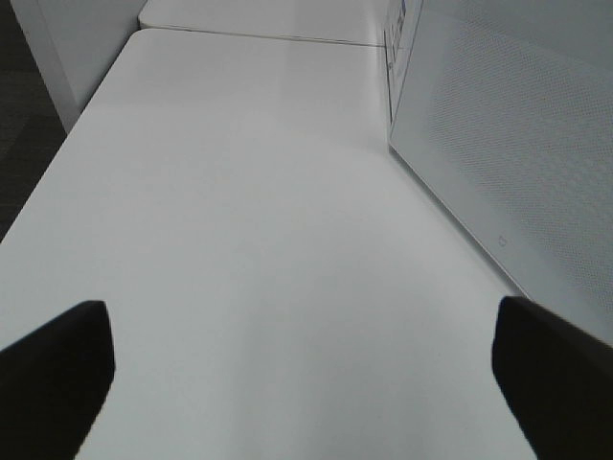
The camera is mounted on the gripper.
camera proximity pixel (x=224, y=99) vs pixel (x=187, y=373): pixel (x=187, y=373)
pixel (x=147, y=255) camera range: 17.4 inches
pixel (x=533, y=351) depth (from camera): 4.1 inches
